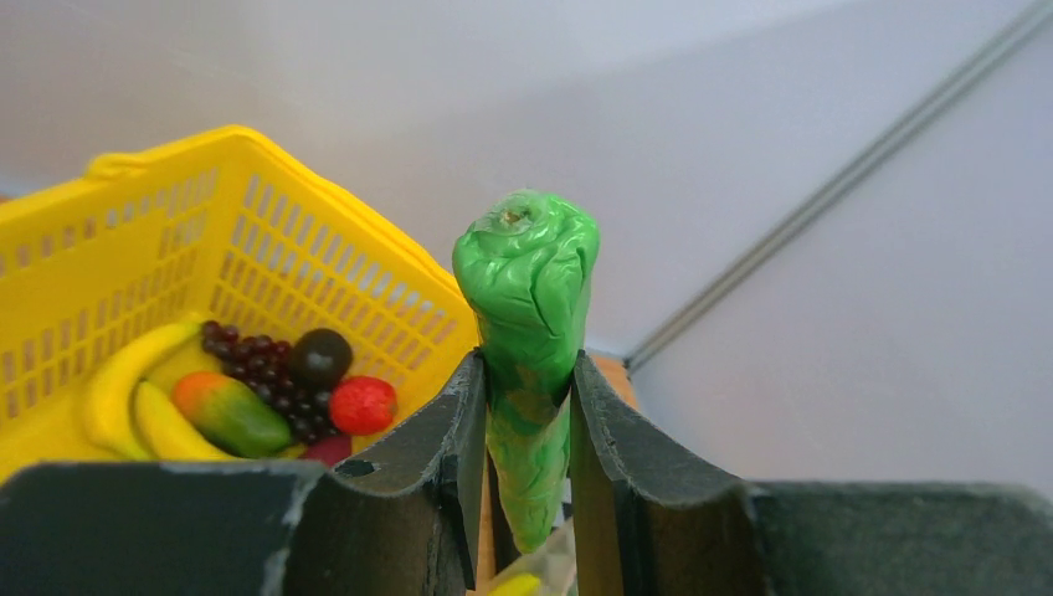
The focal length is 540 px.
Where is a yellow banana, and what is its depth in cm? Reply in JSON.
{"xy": [114, 379], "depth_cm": 48.9}
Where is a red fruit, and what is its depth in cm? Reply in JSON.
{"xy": [363, 404], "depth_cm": 55.5}
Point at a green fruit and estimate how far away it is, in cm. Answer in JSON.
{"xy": [221, 406], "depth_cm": 50.6}
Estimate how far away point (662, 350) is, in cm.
108.3
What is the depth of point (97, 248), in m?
0.413
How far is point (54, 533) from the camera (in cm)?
3.1
